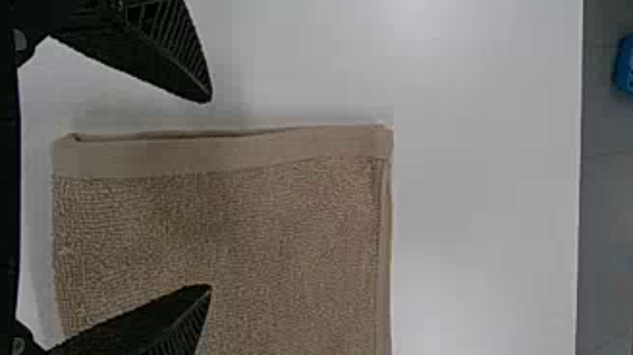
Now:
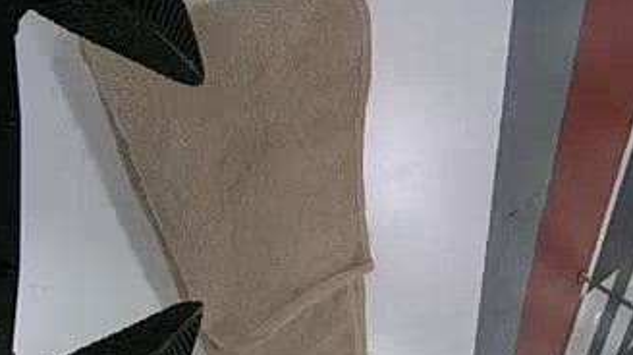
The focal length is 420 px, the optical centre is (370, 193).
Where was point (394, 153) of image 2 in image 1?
out of view
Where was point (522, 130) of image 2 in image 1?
[588, 335]
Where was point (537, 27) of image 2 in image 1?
[593, 230]
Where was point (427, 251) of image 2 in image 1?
out of view
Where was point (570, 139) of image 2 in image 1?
out of view
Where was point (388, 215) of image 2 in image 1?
out of view
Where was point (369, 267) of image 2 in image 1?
out of view
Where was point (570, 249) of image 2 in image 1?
out of view
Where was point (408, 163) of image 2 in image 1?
out of view
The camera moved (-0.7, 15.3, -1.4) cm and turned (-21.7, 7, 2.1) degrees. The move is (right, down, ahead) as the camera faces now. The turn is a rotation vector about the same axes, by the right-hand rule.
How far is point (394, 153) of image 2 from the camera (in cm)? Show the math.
Match in image 1: out of view, so can't triangulate
Depth by eye ≈ 40.3 cm
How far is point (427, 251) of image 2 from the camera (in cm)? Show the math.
Match in image 1: out of view, so can't triangulate
Depth by eye ≈ 50.1 cm
